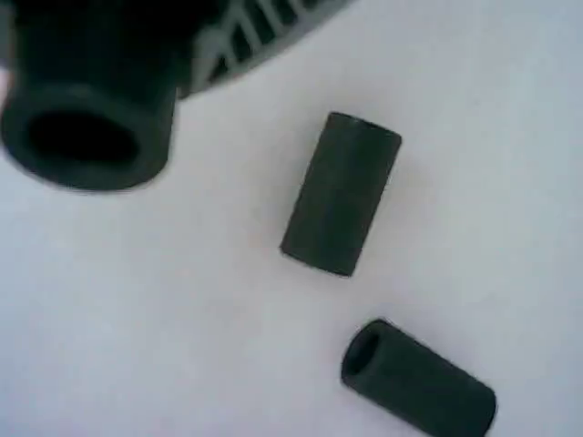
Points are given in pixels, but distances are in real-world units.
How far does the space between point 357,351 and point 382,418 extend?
1.32 inches

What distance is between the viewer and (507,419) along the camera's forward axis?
0.20m

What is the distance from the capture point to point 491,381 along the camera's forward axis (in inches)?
7.95

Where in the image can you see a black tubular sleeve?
(86,124)

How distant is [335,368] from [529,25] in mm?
216

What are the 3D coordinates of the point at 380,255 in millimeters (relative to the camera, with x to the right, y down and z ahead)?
(50, 23, 218)

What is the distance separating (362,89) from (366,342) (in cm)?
13.8

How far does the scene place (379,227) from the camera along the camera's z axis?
221mm

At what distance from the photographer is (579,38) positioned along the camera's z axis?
227 mm

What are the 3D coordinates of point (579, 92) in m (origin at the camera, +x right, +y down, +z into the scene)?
(0.157, -0.064, 0.221)

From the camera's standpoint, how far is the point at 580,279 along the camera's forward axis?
0.675ft

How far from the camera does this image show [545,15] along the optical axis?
23.2cm

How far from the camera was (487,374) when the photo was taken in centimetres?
20.3

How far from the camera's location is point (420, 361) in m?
0.20
